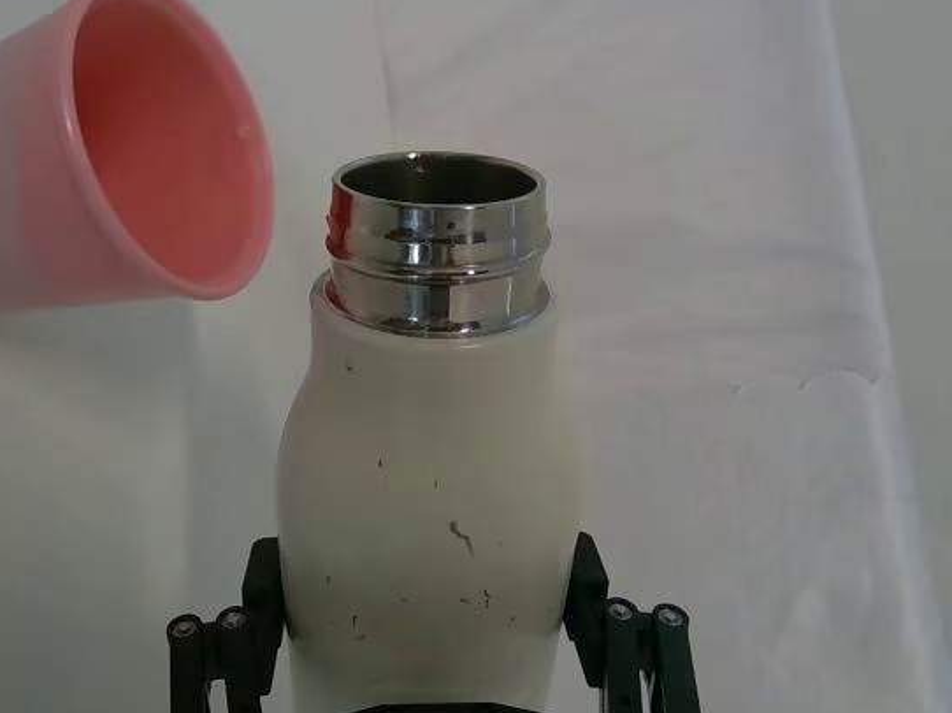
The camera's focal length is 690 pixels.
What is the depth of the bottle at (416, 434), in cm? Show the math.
Actual size: about 5.6 cm
Endpoints: (281, 441), (565, 427)
Size in the image = sqrt((565 - 281)^2 + (441 - 427)^2) = 284 px
Depth = focal length * actual size / size in the image = 690 * 5.6 / 284 = 13.6 cm
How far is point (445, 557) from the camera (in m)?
0.130
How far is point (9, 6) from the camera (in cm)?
21.1
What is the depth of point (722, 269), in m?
0.446
